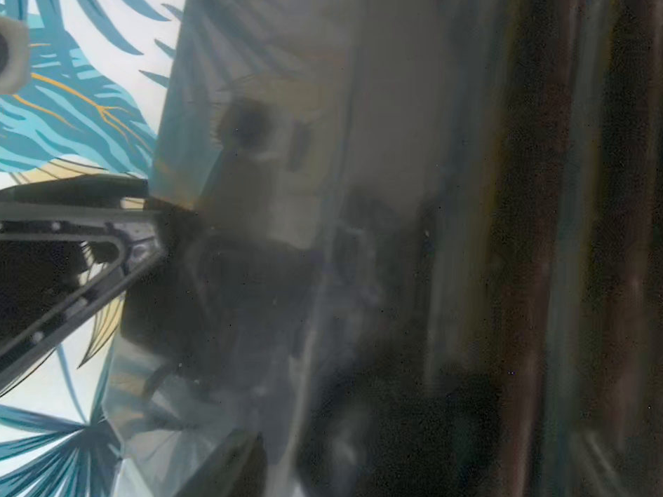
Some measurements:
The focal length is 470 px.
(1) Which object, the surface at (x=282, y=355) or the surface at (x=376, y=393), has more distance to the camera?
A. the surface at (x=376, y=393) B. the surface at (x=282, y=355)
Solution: B. the surface at (x=282, y=355)
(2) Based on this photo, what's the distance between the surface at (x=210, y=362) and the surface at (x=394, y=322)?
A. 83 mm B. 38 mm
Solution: A. 83 mm
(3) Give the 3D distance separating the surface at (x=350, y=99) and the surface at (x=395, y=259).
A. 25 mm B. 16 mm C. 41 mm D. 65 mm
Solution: C. 41 mm
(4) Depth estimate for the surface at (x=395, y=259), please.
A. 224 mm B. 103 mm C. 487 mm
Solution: B. 103 mm
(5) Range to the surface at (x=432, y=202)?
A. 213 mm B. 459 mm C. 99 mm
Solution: C. 99 mm
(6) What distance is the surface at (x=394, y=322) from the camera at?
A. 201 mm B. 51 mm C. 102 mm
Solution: C. 102 mm
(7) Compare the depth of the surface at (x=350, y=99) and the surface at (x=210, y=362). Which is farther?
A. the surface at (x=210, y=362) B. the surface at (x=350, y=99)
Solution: A. the surface at (x=210, y=362)
